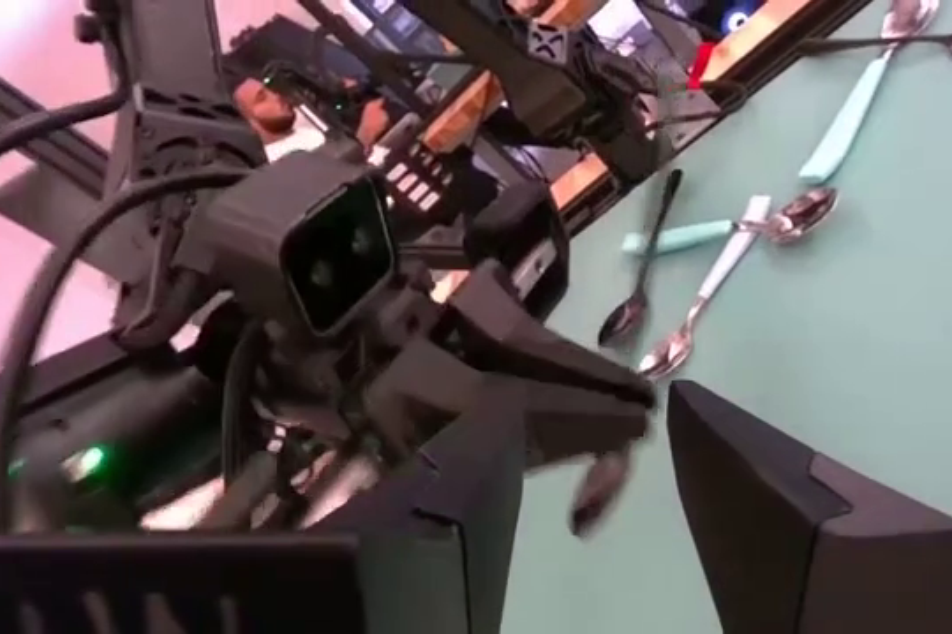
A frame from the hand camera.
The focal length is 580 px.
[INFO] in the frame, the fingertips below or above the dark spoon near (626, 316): Below.
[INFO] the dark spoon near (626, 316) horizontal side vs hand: Right.
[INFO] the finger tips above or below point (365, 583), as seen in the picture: Above.
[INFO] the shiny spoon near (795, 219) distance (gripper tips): 32.0 centimetres.
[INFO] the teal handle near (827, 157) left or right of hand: Right.
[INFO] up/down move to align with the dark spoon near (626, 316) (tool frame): 10.1 centimetres down.
